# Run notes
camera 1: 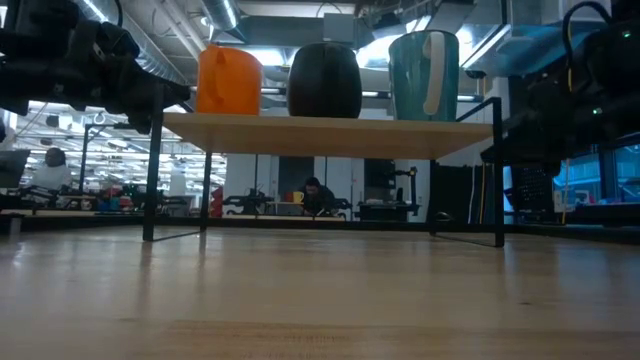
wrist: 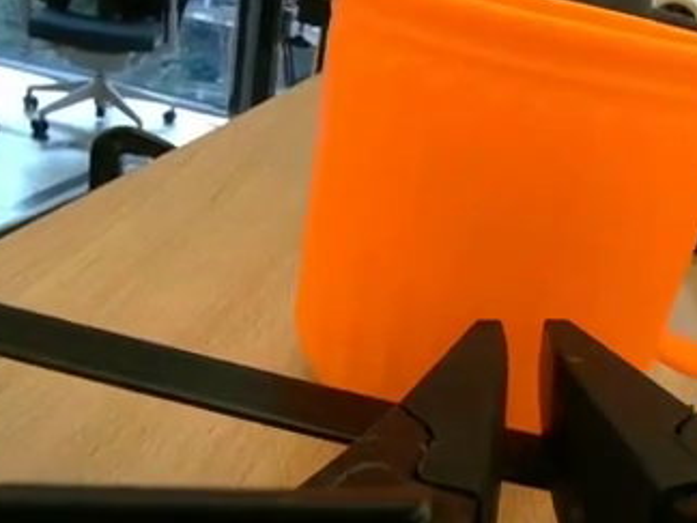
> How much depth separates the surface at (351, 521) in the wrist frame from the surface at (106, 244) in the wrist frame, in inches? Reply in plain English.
About 11.9 inches.
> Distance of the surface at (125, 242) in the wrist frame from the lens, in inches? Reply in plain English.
Close to 13.5 inches.
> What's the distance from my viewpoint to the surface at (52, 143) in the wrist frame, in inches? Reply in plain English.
103.4 inches from the camera.
